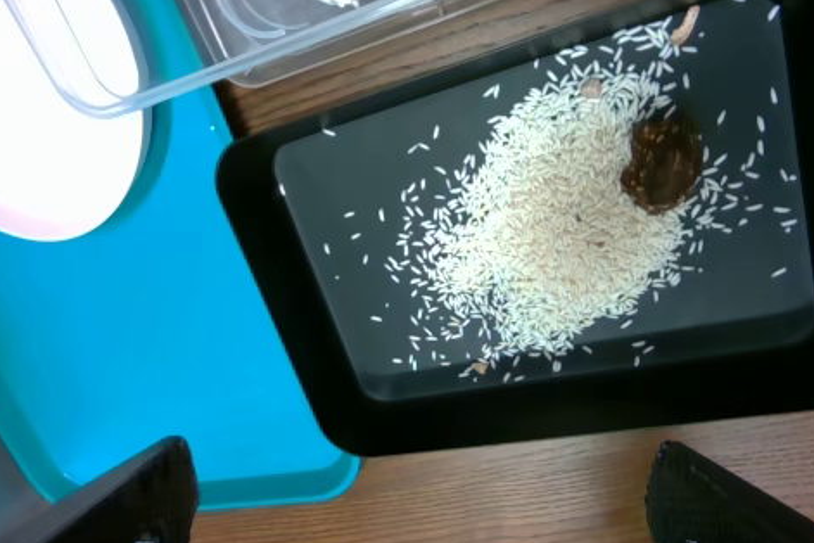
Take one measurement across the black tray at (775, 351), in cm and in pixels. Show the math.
Actual span ~ 19.7 cm
Opposite edges: (519, 43), (645, 424)
Span in the image = sqrt((645 - 519)**2 + (424 - 43)**2) = 401 px
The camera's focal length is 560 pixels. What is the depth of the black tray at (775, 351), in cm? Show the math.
Depth = focal length * actual span / span in the image = 560 * 19.7 / 401 = 27.5 cm
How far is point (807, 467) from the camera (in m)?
0.30
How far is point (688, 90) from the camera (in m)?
0.24
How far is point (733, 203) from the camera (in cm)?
25.8
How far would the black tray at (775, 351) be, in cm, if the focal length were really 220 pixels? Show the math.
Depth = focal length * actual span / span in the image = 220 * 19.7 / 401 = 10.8 cm
